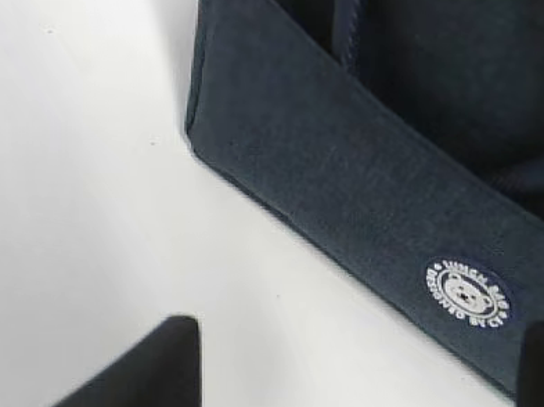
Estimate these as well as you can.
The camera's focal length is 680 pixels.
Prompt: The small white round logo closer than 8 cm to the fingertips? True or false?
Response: false

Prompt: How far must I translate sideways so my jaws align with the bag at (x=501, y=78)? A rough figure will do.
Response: 4 cm to the right

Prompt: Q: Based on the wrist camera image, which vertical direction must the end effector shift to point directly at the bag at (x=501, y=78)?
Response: up

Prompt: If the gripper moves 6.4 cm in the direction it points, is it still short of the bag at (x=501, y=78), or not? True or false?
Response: true

